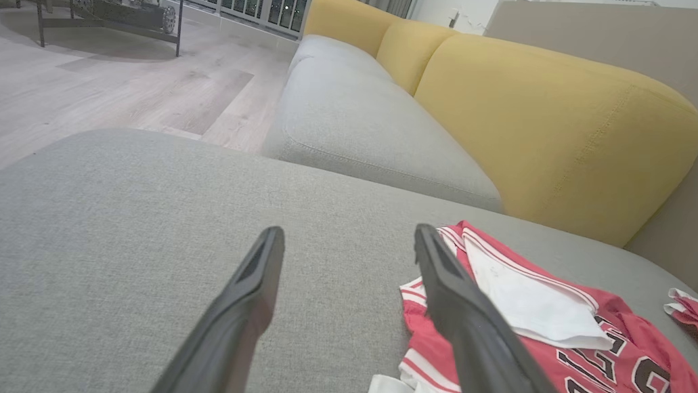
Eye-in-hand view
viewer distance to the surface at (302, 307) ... 10.2 inches
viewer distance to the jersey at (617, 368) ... 12.0 inches
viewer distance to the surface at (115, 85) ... 53.0 inches
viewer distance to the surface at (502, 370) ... 2.5 inches
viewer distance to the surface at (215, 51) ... 92.3 inches
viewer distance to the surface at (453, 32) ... 59.4 inches
